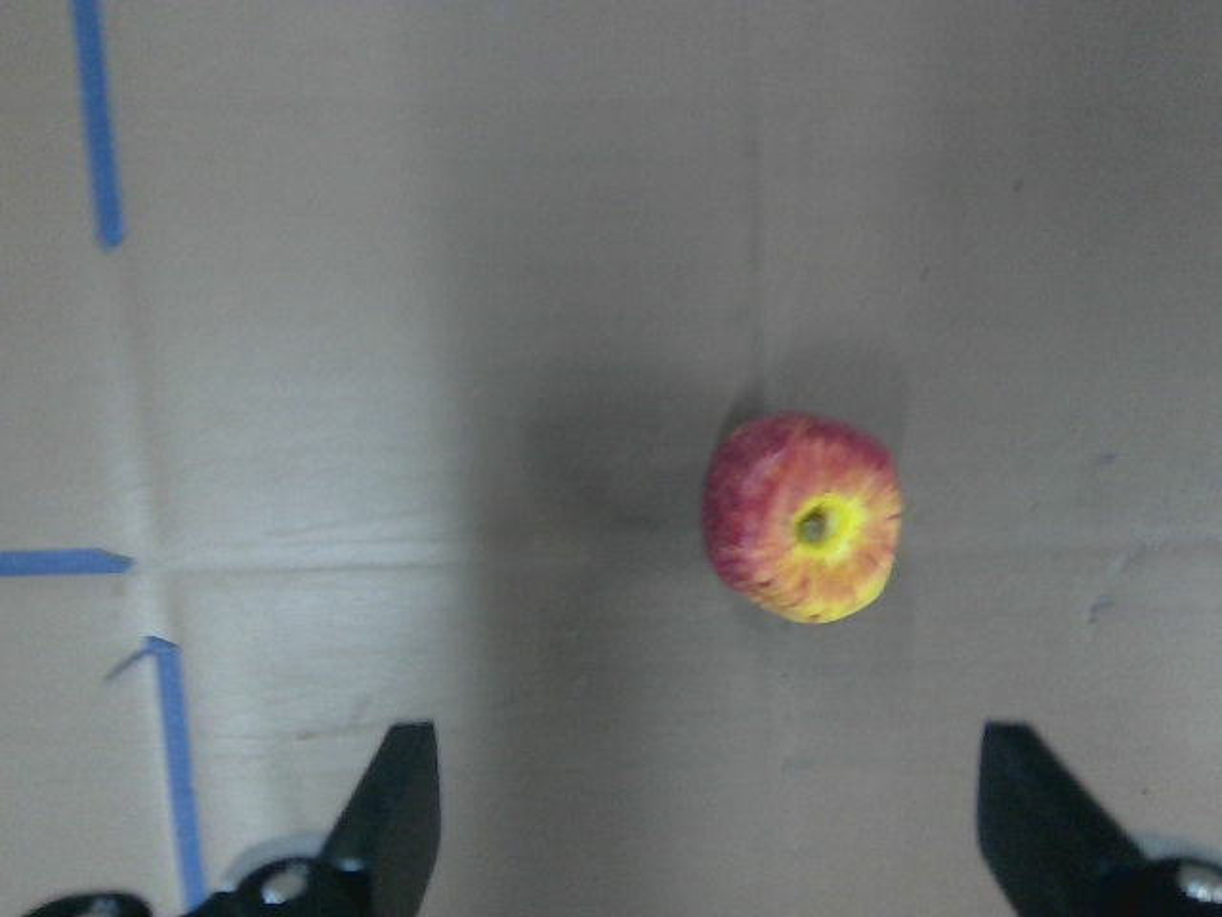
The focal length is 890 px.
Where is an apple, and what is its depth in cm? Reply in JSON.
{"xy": [804, 505], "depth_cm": 26.1}
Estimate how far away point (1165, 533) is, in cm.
33.6
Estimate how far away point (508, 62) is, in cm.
29.7
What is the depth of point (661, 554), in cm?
32.8
